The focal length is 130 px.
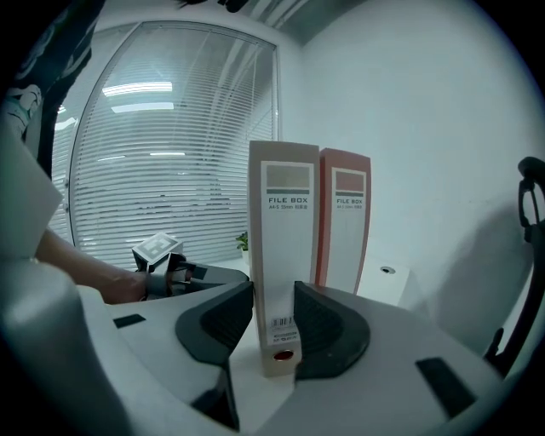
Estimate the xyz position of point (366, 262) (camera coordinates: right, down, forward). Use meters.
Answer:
(0.437, 0.208, 0.510)

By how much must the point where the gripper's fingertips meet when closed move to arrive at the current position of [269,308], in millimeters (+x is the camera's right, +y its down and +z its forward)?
(4, 28, -5)

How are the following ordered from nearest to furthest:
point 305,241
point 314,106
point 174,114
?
point 305,241
point 174,114
point 314,106

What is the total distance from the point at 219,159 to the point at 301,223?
613 millimetres

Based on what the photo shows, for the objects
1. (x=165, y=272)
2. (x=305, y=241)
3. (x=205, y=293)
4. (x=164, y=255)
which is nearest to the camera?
(x=205, y=293)

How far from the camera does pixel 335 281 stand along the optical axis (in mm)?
121

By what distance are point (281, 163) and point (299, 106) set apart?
1.022 m

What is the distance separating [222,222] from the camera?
59.8cm

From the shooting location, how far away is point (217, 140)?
0.543m

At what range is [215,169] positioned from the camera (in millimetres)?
556

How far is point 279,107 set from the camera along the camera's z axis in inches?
26.08

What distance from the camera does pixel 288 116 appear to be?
68.6 cm

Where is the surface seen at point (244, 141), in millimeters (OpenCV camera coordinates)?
(-152, -409, 619)

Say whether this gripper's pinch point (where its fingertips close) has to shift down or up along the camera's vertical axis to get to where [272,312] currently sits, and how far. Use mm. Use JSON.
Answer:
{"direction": "down", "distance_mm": 33}

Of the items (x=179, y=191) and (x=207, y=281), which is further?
(x=179, y=191)

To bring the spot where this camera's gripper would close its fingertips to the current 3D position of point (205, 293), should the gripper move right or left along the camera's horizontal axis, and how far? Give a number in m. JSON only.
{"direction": "left", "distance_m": 0.039}

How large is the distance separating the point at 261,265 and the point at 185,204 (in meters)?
0.563

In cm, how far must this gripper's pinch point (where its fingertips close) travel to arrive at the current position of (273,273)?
1.3

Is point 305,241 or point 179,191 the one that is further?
point 179,191

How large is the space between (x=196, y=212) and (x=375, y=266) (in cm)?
83.6

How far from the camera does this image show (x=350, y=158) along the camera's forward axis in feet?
0.353

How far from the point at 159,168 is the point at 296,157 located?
0.624 metres

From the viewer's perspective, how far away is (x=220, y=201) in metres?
0.586

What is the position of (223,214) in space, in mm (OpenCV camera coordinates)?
(-240, -20, 599)

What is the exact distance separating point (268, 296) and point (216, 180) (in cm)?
59.0

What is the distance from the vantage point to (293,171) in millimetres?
94
